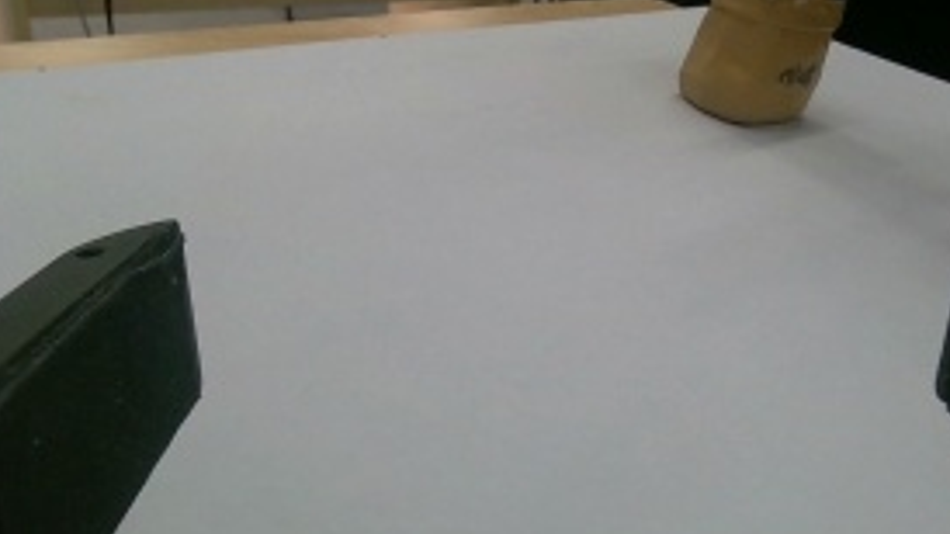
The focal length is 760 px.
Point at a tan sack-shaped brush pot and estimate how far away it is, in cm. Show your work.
Location: (757, 57)
Endpoints: (701, 25), (818, 69)
Apparent span = √((818 − 701)² + (69 − 25)²) = 125 px
Actual span ≈ 7.3 cm
Depth = focal length × actual span / apparent span = 760 × 7.3 / 125 = 44.4 cm
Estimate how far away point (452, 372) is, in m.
0.229
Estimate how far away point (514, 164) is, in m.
0.359
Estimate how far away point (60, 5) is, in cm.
141.9
